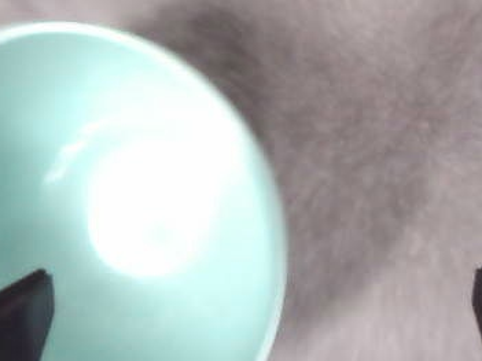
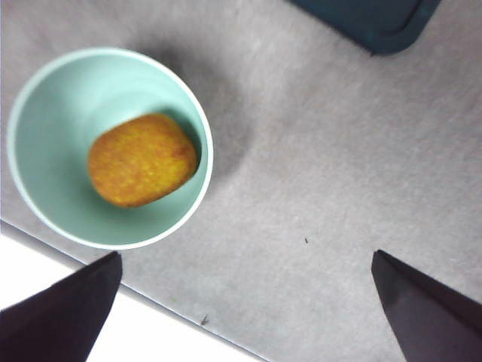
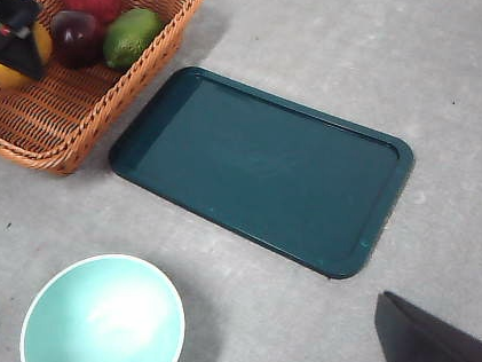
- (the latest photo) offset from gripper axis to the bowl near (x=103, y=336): 69 mm left, 201 mm down
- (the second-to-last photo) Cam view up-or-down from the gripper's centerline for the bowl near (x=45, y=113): Up
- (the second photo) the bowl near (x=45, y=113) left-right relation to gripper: Left
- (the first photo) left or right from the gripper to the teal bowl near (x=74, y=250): Left
